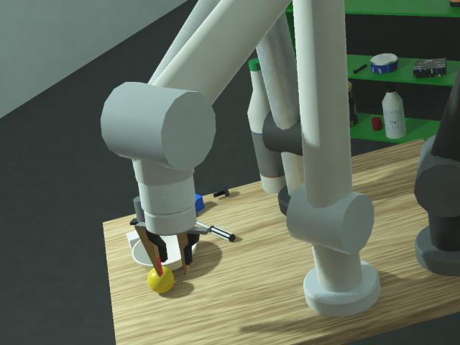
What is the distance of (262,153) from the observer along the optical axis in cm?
193.6

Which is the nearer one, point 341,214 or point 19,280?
point 341,214

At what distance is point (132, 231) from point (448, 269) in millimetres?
702

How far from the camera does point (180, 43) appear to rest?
1.526 meters

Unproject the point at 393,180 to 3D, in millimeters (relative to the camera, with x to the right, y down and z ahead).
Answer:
(352, 16, 1930)

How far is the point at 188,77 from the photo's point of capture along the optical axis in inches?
46.27

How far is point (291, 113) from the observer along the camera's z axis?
5.786 ft

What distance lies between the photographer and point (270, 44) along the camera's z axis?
5.525 ft

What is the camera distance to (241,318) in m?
1.617

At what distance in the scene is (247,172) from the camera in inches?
146.69

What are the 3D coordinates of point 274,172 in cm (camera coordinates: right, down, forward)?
(9.6, -0.1, 195.1)

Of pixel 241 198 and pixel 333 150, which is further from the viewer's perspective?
pixel 241 198

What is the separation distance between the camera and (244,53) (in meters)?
1.233

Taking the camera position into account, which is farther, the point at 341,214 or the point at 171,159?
the point at 341,214

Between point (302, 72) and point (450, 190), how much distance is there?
1.105ft

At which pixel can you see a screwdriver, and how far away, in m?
(219,232), 1.853 m

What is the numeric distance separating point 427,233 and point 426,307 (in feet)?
0.586

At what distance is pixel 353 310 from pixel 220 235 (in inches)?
15.54
